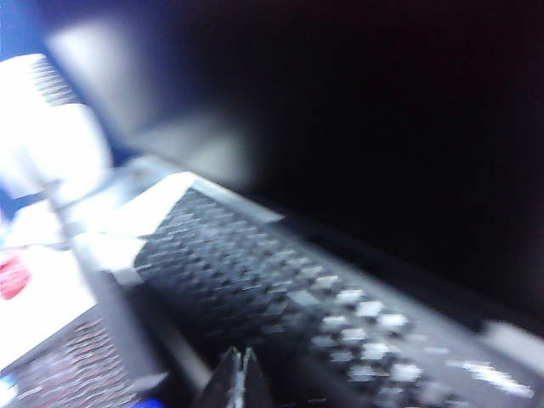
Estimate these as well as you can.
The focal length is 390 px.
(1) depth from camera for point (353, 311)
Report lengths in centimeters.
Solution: ~32.1 centimeters
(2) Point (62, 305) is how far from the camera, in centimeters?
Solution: ~50.5 centimeters
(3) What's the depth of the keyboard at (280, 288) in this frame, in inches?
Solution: ~14.5 inches
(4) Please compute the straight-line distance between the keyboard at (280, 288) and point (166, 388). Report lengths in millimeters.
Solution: ~133 millimeters
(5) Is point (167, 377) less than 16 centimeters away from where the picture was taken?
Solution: No
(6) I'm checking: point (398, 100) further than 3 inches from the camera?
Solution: Yes
